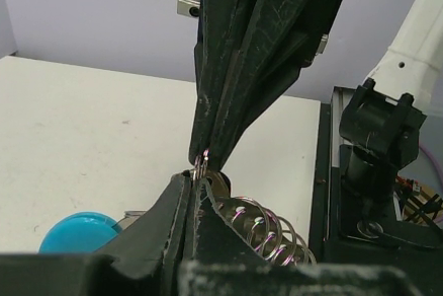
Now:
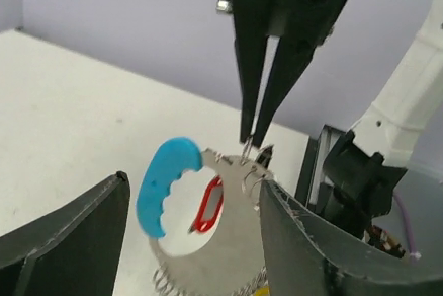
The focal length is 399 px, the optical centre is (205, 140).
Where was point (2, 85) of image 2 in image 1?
[5, 110]
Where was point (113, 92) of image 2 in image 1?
[115, 96]
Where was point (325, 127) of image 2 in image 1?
[335, 89]
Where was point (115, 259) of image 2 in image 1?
on the gripper
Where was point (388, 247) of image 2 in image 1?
[422, 198]
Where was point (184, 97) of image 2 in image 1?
[187, 88]
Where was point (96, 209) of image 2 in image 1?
on the gripper
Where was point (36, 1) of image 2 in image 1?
[25, 23]
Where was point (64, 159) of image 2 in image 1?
[76, 169]
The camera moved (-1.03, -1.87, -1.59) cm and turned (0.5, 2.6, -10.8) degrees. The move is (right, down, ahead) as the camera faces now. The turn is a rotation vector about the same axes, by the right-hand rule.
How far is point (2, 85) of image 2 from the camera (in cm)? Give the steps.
Match in image 1: (5, 110)
Lens distortion: small
Without the rotation = (5, 110) rotated by (-0.5, -2.6, 10.8) degrees = (-9, 73)
Shift in y = 73 - 85 = -12 px
Pixels from centre = 73 - 140 = -67 px
Depth = (focal length * move down - pixels from centre * move ahead) / shift = (399 * (-1.87) - (-67) * (-1.59)) / (-12) = (-746.13 - 106.53) / (-12) = -852.66 / (-12) = 71.1 cm
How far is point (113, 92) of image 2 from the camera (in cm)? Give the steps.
Match in image 1: (115, 96)
Lens distortion: small
Without the rotation = (115, 96) rotated by (-0.5, -2.6, 10.8) degrees = (106, 81)
Shift in y = 81 - 92 = -11 px
Pixels from centre = 81 - 140 = -59 px
Depth = (focal length * move down - pixels from centre * move ahead) / shift = (399 * (-1.87) - (-59) * (-1.59)) / (-11) = (-746.13 - 93.81) / (-11) = -839.94 / (-11) = 76.4 cm
